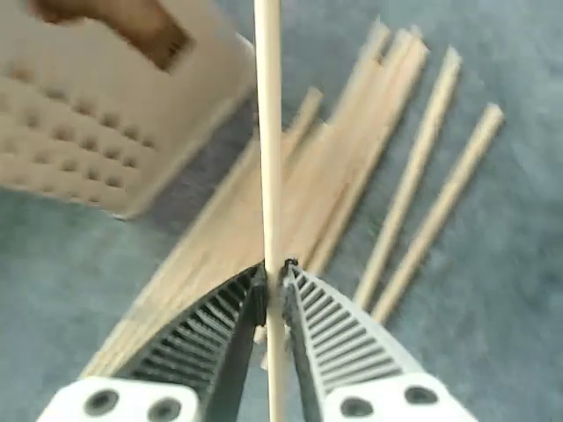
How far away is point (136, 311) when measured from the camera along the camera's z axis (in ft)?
0.781

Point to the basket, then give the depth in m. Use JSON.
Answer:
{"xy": [79, 114], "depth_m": 0.175}

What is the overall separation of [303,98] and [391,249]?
100 mm

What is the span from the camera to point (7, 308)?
27.5 centimetres

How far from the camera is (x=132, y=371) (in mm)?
83

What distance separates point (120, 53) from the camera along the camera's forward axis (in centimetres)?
16.7

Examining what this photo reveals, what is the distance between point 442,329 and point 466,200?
0.211ft

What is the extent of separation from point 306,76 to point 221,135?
6.2cm

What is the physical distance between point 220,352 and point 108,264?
0.191m

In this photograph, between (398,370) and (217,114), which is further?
(217,114)

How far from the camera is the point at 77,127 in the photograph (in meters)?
0.179

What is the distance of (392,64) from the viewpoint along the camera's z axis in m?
0.217

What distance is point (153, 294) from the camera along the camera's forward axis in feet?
0.776

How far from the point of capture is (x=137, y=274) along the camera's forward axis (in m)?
0.248

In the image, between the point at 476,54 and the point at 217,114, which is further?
the point at 217,114

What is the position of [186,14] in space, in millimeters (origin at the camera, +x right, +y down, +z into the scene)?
(-41, -86, 175)

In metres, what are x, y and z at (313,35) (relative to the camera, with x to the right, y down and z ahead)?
(0.019, -0.103, 0.236)

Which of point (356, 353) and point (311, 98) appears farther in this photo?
point (311, 98)
